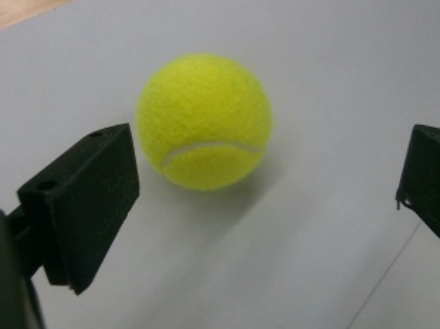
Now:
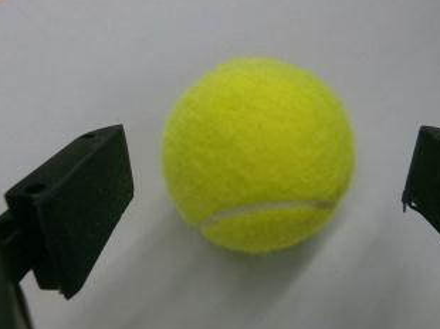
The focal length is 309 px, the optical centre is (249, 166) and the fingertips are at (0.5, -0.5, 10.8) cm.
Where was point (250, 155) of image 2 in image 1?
[188, 110]
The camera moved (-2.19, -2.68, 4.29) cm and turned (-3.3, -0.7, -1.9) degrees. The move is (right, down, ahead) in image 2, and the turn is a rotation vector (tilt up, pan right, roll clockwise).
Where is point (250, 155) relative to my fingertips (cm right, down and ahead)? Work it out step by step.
Match in image 1: (188, 110)
Lens distortion: small
With the camera's turn undone = (188, 110) rotated by (3.3, 0.7, 1.9) degrees = (193, 90)
Parallax in y = 90 - 155 = -65 px
Pixels from centre = 90 - 166 = -76 px
Depth = (focal length * move down - pixels from centre * move ahead) / parallax = (309 * (-2.68) - (-76) * 4.29) / (-65) = (-828.12 - (-326.04)) / (-65) = -502.08 / (-65) = 7.7 cm
Right of the camera = (x - centre x) * depth / focal length = (250 - 249) * 7.7 / 309 = 0.0 cm
Down from the camera = (y - centre y) * depth / focal length = (155 - 166) * 7.7 / 309 = -0.3 cm
From the fingertips = (right, down, depth) - fingertips = (0.0, -0.3, 7.7) - (0.5, -0.5, 10.8) = (-0.5, 0.2, -3.1) cm
Between the fingers? maybe
